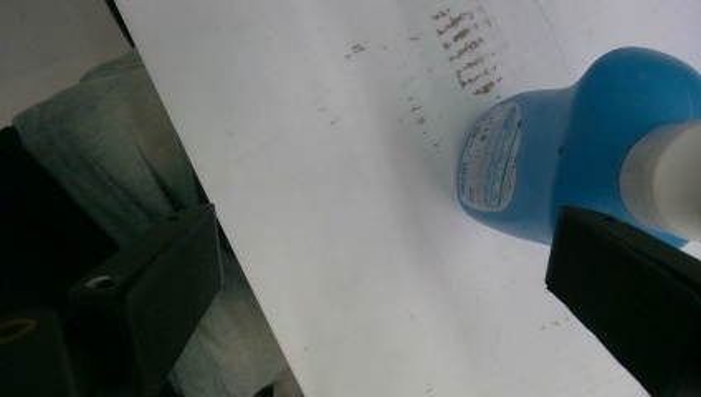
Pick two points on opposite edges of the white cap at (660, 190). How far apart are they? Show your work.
Real span ≈ 3.0 cm
Endpoints: (660, 129), (660, 229)
Span in pixels = 229 - 129 = 100 px
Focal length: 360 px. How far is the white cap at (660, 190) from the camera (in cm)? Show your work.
Depth = focal length × real span / span in pixels = 360 × 3.0 / 100 = 10.8 cm
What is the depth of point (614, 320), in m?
0.08
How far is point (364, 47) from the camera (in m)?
0.28
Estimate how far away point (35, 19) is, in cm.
94.6
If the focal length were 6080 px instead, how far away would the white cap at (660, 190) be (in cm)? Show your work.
Depth = focal length × real span / span in pixels = 6080 × 3.0 / 100 = 182.4 cm
